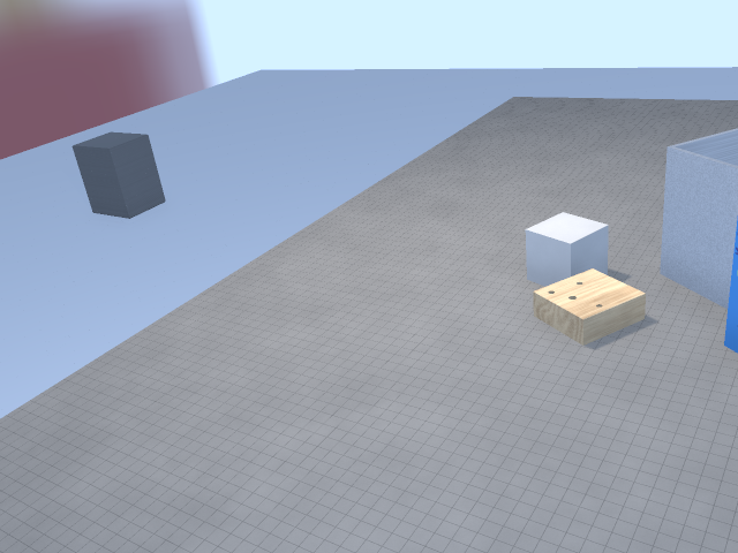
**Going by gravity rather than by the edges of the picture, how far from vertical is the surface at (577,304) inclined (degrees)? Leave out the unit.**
87

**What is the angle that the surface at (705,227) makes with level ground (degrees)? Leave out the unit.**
90

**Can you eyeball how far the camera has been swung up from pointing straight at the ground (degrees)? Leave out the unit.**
64

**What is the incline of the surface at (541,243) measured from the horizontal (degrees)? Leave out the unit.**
90

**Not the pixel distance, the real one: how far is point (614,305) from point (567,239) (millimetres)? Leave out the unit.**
89

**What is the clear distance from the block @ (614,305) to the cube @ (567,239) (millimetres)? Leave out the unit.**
7

